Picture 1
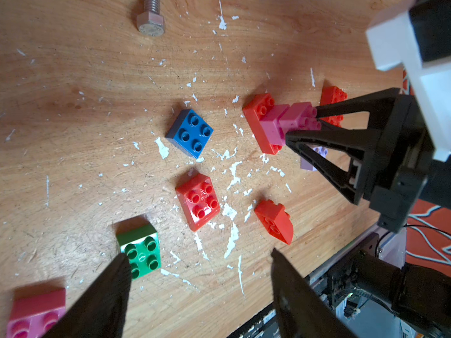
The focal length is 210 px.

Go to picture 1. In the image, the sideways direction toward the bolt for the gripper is left.
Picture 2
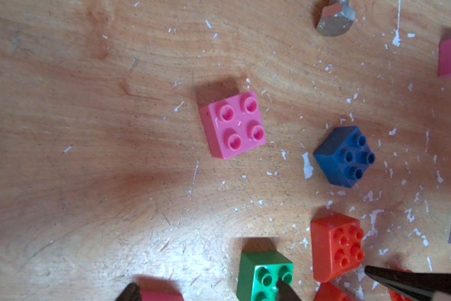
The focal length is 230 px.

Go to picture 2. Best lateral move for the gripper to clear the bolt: left.
